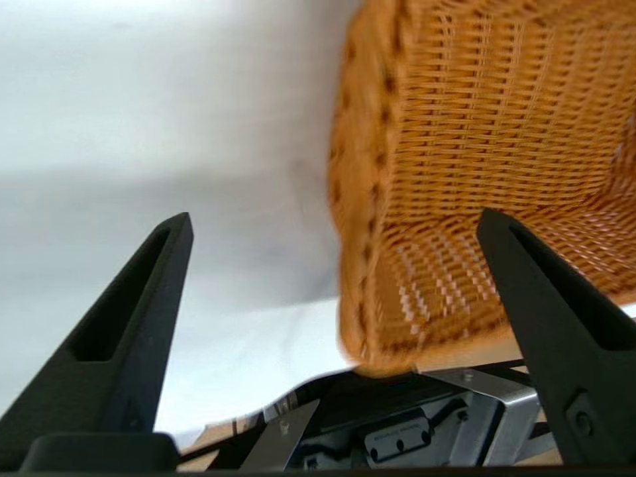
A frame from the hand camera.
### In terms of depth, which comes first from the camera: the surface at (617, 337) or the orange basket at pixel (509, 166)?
surface at (617, 337)

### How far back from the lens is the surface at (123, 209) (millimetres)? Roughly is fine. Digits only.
211

